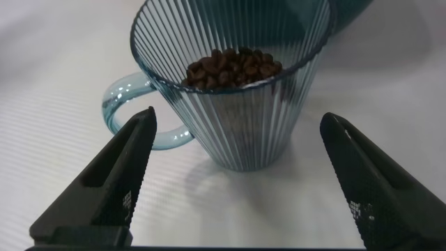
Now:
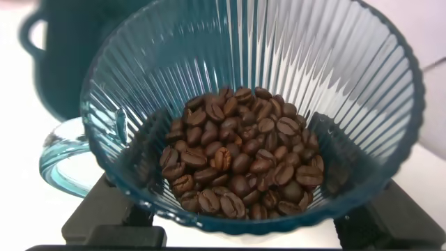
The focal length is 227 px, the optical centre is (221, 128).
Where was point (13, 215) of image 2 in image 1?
[91, 130]
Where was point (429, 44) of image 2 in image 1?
out of view
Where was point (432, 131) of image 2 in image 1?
out of view
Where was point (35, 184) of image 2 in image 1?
hidden
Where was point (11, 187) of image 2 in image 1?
[98, 104]
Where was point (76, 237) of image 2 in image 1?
on the gripper
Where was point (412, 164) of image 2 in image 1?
out of view
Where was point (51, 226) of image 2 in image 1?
hidden
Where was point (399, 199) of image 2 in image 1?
on the gripper
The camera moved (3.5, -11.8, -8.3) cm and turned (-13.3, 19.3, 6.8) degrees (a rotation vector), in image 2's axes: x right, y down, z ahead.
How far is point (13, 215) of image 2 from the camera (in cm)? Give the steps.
Same point in image 1: (91, 130)
Lens distortion: small
With the camera's turn undone = (91, 130) rotated by (13.3, -19.3, -6.8) degrees = (-48, 95)
Parallax in y = 95 − 215 = -120 px
Pixels from centre = 95 − 128 = -33 px
Depth = (focal length × move down − pixels from centre × move ahead) ÷ parallax = (227 × (-11.8) − (-33) × (-8.3)) ÷ (-120) = (-2678.6 − 273.9) ÷ (-120) = -2952.5 ÷ (-120) = 24.6 cm
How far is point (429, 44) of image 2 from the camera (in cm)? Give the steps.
Same point in image 1: out of view, so can't triangulate
Estimated depth ≈ 25.4 cm
